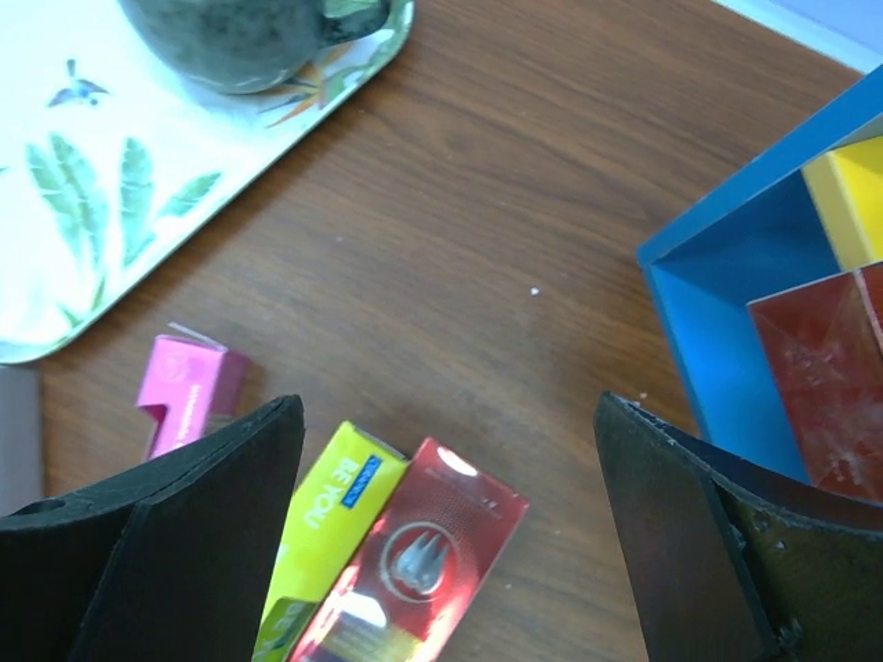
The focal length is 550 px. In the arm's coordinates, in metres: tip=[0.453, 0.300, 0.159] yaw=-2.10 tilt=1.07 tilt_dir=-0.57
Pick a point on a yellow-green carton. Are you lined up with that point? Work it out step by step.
Yellow-green carton: at (356, 472)
Where the gripper would land if lowered straight down: (434, 423)
Gap right in the picture ≈ -0.032 m
Gap up in the picture ≈ -0.022 m
Picture right, in the arm's axes = (cos(yaw), sin(yaw)) = (cos(-2.10), sin(-2.10)) = (-0.505, -0.863)
Picture up, in the arm's axes = (-sin(yaw), cos(yaw)) = (0.863, -0.505)
Move = gap right * picture right + gap up * picture up = -0.032 * (-0.505, -0.863) + (-0.022) * (0.863, -0.505) = (-0.003, 0.039) m
Goal = tip + move = (0.453, 0.300) + (-0.003, 0.039) = (0.450, 0.339) m
Length of the move = sqrt((-0.003)^2 + 0.039^2) = 0.039 m
Lined up (within 0.02 m)? 0.039 >= 0.02, so no
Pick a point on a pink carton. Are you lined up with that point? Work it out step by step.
Pink carton: at (195, 375)
Where the gripper would land if lowered straight down: (434, 423)
Gap right in the picture ≈ -0.110 m
Gap up in the picture ≈ 0.020 m
Picture right, in the arm's axes = (cos(yaw), sin(yaw)) = (cos(-2.10), sin(-2.10)) = (-0.505, -0.863)
Picture up, in the arm's axes = (-sin(yaw), cos(yaw)) = (0.863, -0.505)
Move = gap right * picture right + gap up * picture up = -0.110 * (-0.505, -0.863) + 0.020 * (0.863, -0.505) = (0.073, 0.085) m
Goal = tip + move = (0.453, 0.300) + (0.073, 0.085) = (0.526, 0.385) m
Length of the move = sqrt(0.073^2 + 0.085^2) = 0.112 m
Lined up (within 0.02 m)? 0.112 >= 0.02, so no
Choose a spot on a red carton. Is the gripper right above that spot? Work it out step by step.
Red carton: at (400, 599)
Where the gripper would land if lowered straight down: (434, 423)
Gap right in the picture ≈ -0.015 m
Gap up in the picture ≈ -0.079 m
Picture right, in the arm's axes = (cos(yaw), sin(yaw)) = (cos(-2.10), sin(-2.10)) = (-0.505, -0.863)
Picture up, in the arm's axes = (-sin(yaw), cos(yaw)) = (0.863, -0.505)
Move = gap right * picture right + gap up * picture up = -0.015 * (-0.505, -0.863) + (-0.079) * (0.863, -0.505) = (-0.061, 0.053) m
Goal = tip + move = (0.453, 0.300) + (-0.061, 0.053) = (0.392, 0.353) m
Length of the move = sqrt((-0.061)^2 + 0.053^2) = 0.081 m
Lined up (within 0.02 m)? 0.081 >= 0.02, so no
